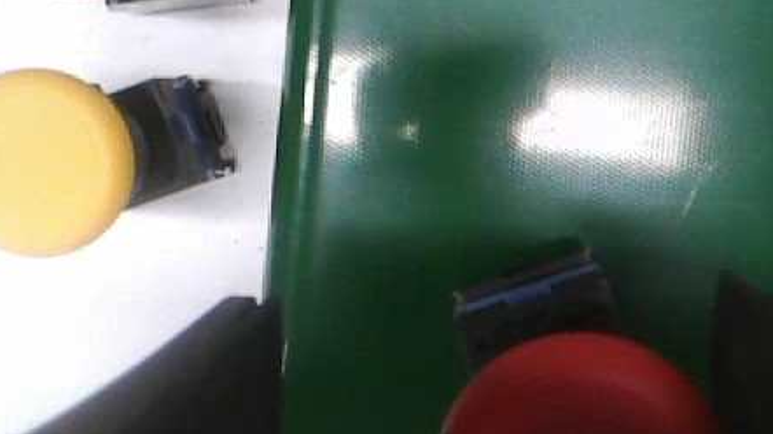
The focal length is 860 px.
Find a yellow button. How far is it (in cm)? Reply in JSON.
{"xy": [34, 146], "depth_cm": 17.4}
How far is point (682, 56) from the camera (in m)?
0.182
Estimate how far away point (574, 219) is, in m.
0.184
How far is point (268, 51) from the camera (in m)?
0.248
